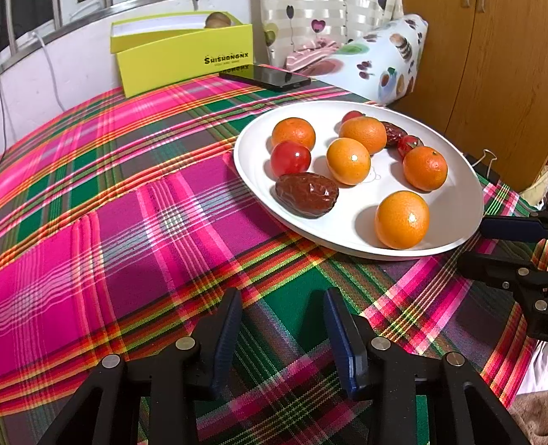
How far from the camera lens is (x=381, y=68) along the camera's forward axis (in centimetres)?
48.1

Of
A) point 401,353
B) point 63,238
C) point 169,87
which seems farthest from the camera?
point 169,87

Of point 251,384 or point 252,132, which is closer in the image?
point 251,384

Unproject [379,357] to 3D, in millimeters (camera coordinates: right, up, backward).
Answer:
(32, -41, -66)

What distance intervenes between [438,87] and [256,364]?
1.015m

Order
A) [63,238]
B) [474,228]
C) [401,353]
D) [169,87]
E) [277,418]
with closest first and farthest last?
[401,353] → [277,418] → [474,228] → [63,238] → [169,87]

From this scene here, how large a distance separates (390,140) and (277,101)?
16.0cm

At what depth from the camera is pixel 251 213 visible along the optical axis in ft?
0.555

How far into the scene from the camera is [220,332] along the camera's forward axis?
0.083m

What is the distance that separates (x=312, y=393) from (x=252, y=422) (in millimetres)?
30

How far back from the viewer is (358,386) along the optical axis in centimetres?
6.0

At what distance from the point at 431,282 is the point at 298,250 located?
0.084 m

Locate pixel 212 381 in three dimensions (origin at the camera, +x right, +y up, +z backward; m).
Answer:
(-0.018, -0.046, -0.062)

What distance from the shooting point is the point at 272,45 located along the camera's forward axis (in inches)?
23.46

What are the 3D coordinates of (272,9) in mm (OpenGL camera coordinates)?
(-11, 571, -510)

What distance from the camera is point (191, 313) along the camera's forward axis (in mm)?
122

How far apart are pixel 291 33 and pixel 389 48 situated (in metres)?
0.285

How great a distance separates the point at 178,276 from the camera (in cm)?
13.7

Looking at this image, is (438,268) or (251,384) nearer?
(251,384)

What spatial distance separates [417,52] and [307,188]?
31.46 inches

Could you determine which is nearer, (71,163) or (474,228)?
(474,228)

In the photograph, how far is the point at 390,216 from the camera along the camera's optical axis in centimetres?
12.6

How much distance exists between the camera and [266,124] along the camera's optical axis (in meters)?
0.212
